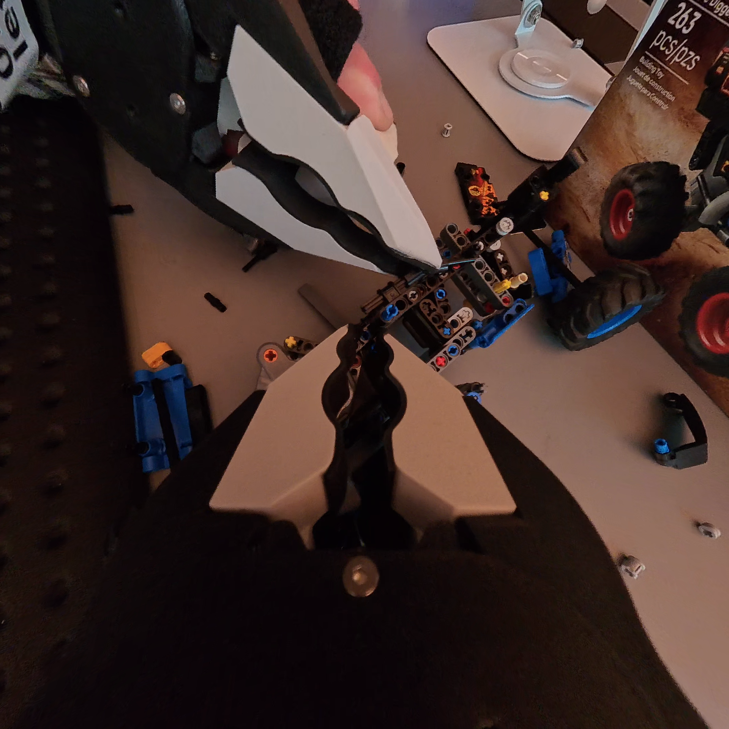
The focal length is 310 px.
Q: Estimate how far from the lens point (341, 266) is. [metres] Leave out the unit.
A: 0.220
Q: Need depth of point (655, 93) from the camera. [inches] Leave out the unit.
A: 6.5
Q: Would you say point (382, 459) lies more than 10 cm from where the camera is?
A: Yes
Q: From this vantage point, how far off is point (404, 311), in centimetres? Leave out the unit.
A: 14.2
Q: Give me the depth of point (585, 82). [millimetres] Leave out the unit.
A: 317
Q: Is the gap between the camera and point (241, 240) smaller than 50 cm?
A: Yes
